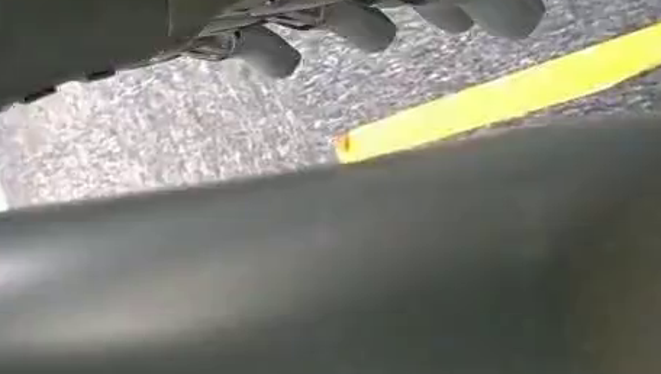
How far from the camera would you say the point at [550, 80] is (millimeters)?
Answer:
637 millimeters
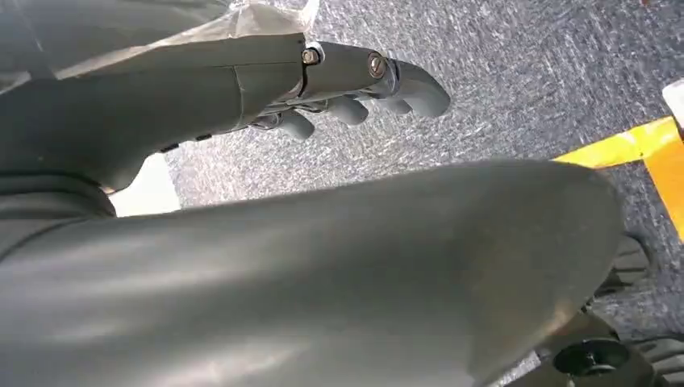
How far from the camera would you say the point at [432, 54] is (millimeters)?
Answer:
657 millimeters
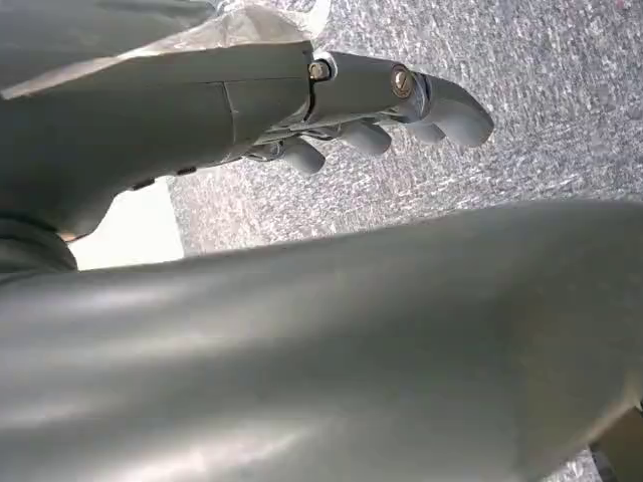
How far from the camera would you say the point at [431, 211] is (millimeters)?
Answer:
763 millimeters
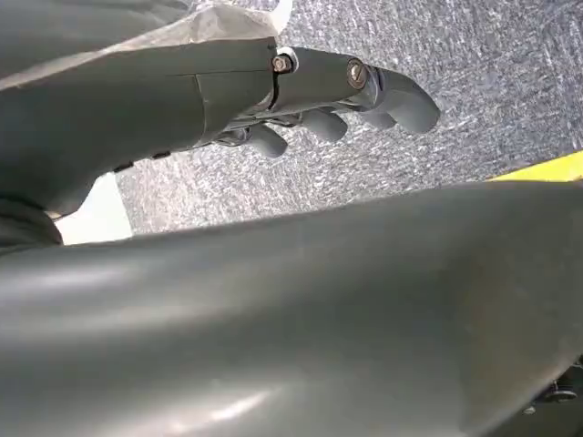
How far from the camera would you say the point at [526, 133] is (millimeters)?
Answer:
537 millimeters
